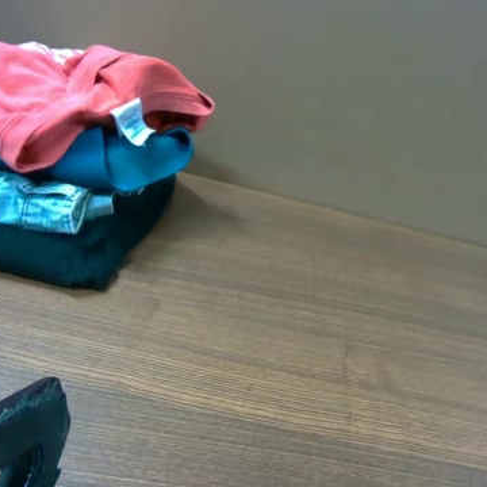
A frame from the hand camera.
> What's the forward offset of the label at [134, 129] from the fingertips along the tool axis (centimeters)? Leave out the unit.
33.0
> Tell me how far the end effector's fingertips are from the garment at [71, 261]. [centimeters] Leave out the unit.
31.1
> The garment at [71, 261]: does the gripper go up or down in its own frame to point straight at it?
down
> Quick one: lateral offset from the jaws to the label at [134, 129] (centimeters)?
left by 13.5
